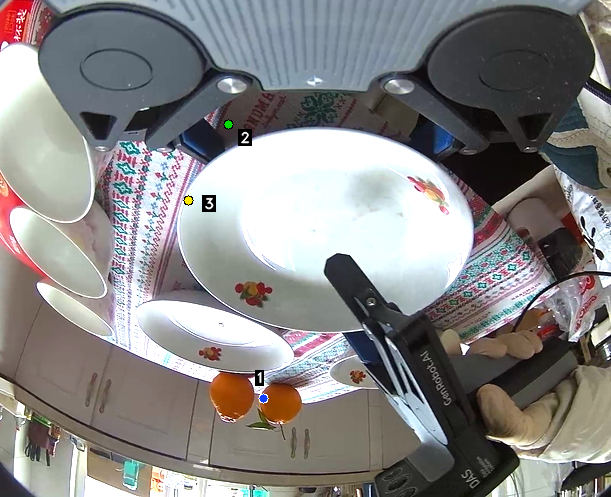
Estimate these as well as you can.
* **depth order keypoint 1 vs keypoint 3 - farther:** keypoint 1
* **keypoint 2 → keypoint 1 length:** 47.2 centimeters
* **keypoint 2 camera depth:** 13.8 centimeters
